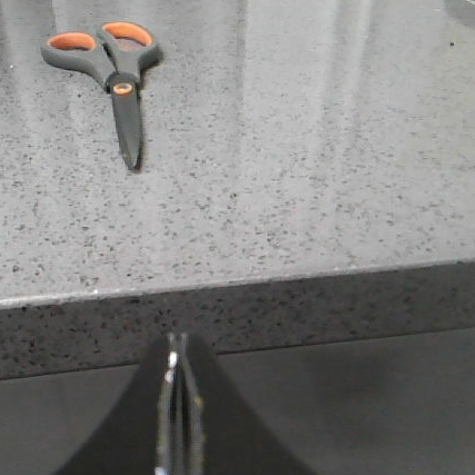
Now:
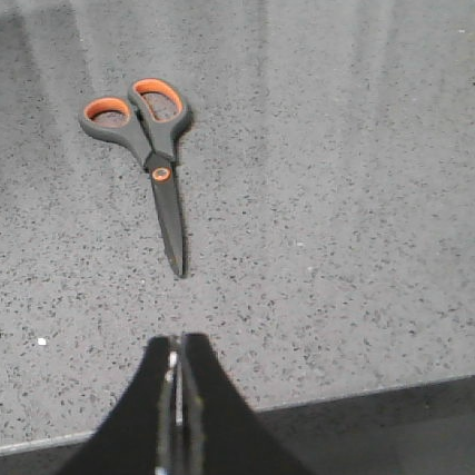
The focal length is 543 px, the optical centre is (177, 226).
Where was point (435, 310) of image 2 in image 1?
[415, 205]
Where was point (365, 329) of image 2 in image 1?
[337, 219]
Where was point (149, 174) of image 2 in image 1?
[110, 92]
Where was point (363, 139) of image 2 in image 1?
[338, 77]
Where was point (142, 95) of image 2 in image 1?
[111, 34]
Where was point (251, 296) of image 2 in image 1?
[212, 189]
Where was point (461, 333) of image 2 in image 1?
[444, 224]
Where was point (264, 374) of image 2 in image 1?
[220, 252]
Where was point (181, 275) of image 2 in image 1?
[135, 170]
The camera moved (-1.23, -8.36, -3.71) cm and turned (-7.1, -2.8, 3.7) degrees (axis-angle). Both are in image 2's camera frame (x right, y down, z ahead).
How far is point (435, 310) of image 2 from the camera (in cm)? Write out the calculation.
Match in image 1: (415, 205)
Lens distortion: small
Corrected for the turn = (415, 205) rotated by (7.1, 2.8, -3.7) degrees = (447, 119)
Shift in y = 119 - 310 = -191 px
Pixels from centre = 119 - 226 = -107 px
Depth = (focal length * move down - pixels from centre * move ahead) / shift = (543 * (-8.36) - (-107) * (-3.71)) / (-191) = (-4539.48 - 396.97) / (-191) = -4936.45 / (-191) = 25.8 cm
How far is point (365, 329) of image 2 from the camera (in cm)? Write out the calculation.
Match in image 1: (337, 219)
Lens distortion: small
Corrected for the turn = (337, 219) rotated by (7.1, 2.8, -3.7) degrees = (365, 139)
Shift in y = 139 - 329 = -190 px
Pixels from centre = 139 - 226 = -87 px
Depth = (focal length * move down - pixels from centre * move ahead) / shift = (543 * (-8.36) - (-87) * (-3.71)) / (-190) = (-4539.48 - 322.77) / (-190) = -4862.25 / (-190) = 25.6 cm
